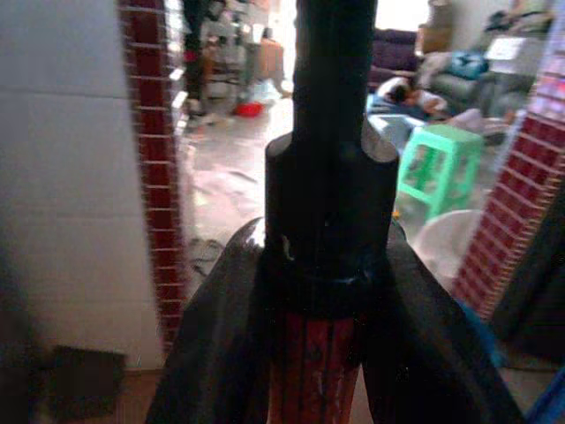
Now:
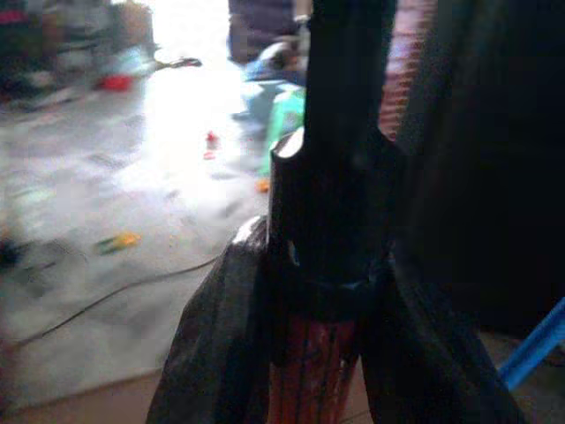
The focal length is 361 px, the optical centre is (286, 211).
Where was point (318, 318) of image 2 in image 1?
on the gripper
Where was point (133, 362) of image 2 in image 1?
hidden
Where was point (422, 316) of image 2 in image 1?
on the gripper
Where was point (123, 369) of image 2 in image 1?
hidden
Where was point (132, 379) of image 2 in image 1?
hidden
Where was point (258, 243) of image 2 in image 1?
on the gripper
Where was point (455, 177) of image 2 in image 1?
out of view
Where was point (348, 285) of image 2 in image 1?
on the gripper
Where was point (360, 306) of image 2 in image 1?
on the gripper
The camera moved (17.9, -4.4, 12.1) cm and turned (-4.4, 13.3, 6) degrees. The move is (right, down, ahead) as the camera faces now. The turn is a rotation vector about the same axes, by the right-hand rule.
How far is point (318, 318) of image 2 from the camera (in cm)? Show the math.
Same point in image 1: it moves with the camera, so can't triangulate
Depth by eye ≈ 7.0 cm
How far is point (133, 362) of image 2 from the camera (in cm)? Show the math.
Same point in image 1: hidden, so can't triangulate
Depth by eye ≈ 91.3 cm
